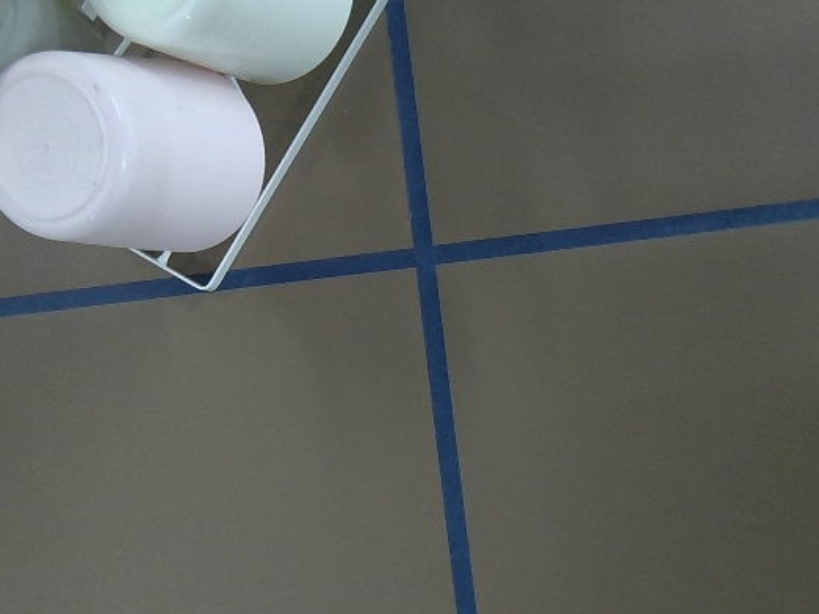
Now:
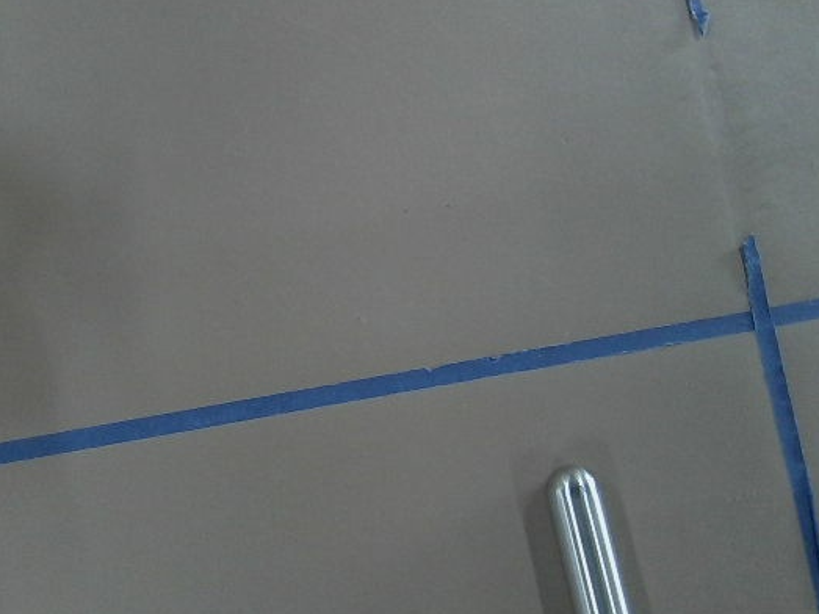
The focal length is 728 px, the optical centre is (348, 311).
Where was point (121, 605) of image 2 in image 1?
[591, 394]
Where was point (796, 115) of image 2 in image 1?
out of view
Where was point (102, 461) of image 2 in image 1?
[577, 261]
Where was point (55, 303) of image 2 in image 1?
[535, 111]
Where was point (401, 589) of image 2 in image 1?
out of view
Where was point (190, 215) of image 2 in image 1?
[668, 30]
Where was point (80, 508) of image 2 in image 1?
[555, 303]
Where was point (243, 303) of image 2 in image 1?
[718, 117]
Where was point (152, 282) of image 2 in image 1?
[629, 94]
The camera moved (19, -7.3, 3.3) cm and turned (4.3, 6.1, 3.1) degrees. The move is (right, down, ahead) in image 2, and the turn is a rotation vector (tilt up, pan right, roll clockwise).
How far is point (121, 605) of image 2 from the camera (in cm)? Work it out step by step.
In image 1: (591, 394)
Lens distortion: small
With the camera's turn undone = (591, 394) rotated by (-4.3, -6.1, -3.1) degrees = (515, 436)
Shift in x = 515 - 121 = 394 px
Pixels from centre = 515 - 348 = 167 px
Depth = (focal length * move right - pixels from centre * move ahead) / shift = (728 * 19 - 167 * 3.3) / 394 = (13832 - 551.1) / 394 = 13280.9 / 394 = 33.7 cm
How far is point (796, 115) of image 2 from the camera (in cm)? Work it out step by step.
In image 1: out of view, so can't triangulate
Depth: about 36.8 cm
